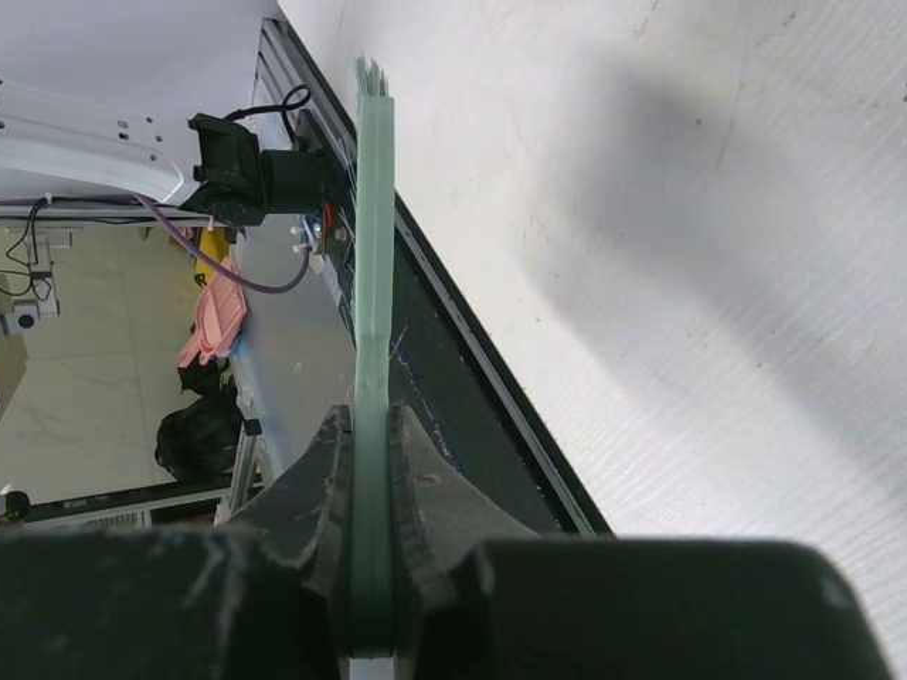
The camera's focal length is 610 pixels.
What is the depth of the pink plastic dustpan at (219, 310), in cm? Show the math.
Actual size ≈ 14.8 cm
Edges: (202, 363), (230, 281)
Size in the image = √((230 - 202)² + (363 - 281)²) = 87 px
Distance = focal length · actual size / size in the image = 610 · 14.8 / 87 = 103.8 cm
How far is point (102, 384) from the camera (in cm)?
299.0
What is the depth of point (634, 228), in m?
0.284
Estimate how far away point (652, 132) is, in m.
0.272
